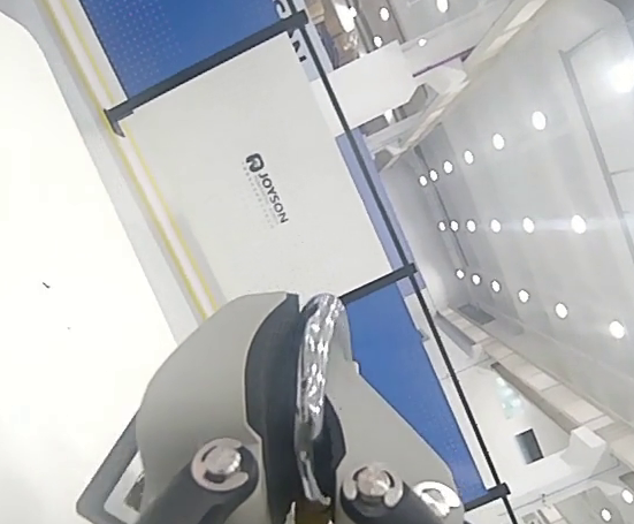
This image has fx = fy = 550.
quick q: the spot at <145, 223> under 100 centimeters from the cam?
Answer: no
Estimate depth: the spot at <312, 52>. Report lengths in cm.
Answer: 294.6 centimeters
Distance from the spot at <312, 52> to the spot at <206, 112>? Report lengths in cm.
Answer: 61.7 centimeters
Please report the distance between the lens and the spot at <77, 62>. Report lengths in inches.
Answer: 116.8 inches
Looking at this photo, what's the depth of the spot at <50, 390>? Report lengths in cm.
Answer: 37.4 centimeters
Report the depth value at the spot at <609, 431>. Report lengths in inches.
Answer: 218.5 inches
